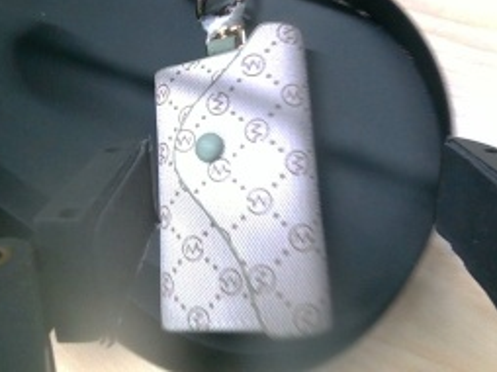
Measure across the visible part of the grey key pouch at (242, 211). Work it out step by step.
True size ~ 10.1 cm
Opposite edges: (238, 48), (246, 332)
Size in the image = sqrt((246 - 238)**2 + (332 - 48)**2) = 284 px
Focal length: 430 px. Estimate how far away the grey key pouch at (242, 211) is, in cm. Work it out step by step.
Depth = focal length * true size / size in the image = 430 * 10.1 / 284 = 15.3 cm
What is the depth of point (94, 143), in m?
0.204
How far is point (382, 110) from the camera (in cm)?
15.7
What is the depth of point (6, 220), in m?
0.210
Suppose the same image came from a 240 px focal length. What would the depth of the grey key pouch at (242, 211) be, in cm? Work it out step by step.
Depth = focal length * true size / size in the image = 240 * 10.1 / 284 = 8.5 cm
